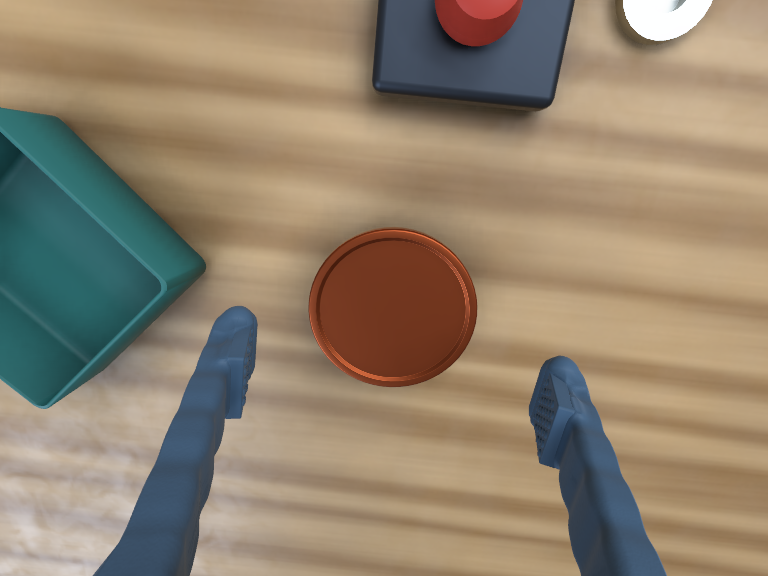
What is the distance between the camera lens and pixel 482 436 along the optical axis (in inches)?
12.66

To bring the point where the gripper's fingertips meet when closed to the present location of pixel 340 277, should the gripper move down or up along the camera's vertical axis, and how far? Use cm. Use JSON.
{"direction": "up", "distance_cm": 4.0}

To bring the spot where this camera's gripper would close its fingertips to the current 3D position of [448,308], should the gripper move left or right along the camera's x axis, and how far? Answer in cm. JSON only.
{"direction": "right", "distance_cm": 3.4}

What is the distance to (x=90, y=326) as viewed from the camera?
298mm

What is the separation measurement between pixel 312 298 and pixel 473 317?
9.9cm

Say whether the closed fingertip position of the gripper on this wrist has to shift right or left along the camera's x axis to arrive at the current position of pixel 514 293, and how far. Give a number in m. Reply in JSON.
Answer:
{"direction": "right", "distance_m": 0.091}

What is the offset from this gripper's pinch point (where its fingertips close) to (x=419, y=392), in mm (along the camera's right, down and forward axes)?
(23, 52, 137)

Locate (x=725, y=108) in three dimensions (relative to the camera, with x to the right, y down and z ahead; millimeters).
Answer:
(217, -114, 242)

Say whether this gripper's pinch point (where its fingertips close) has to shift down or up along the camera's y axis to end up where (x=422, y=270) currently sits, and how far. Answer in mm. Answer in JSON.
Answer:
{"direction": "up", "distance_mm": 44}

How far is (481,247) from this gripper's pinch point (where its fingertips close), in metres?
0.134

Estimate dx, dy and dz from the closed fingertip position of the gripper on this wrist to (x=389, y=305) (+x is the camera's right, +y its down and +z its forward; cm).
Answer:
(-0.2, -2.3, 6.1)

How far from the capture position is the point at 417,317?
0.237 m

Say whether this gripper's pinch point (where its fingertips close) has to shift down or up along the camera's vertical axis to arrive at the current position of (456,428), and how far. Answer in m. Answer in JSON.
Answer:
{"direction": "down", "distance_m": 0.084}

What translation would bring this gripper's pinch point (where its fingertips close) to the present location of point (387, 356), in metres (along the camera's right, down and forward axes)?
(-0.003, 0.011, 0.072)

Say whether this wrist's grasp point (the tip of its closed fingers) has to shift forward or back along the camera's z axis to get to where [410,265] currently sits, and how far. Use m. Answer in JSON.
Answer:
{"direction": "forward", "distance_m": 0.053}

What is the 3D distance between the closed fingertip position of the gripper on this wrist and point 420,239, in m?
0.079

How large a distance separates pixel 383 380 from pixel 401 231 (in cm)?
9.8

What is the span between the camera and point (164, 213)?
0.273 meters

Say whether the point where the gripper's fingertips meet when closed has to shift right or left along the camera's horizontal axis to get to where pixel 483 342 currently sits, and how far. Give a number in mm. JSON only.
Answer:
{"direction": "right", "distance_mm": 71}

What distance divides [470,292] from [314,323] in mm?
98
